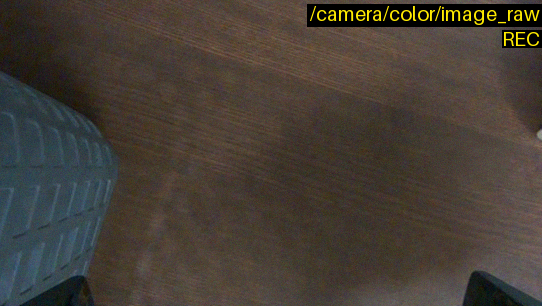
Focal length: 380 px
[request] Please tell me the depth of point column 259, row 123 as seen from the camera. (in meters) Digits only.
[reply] 0.360
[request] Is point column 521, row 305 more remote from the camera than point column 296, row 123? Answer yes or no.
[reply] No
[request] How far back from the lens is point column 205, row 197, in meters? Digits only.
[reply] 0.356
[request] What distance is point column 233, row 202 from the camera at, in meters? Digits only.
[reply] 0.356
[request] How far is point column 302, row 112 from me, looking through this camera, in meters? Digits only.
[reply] 0.360
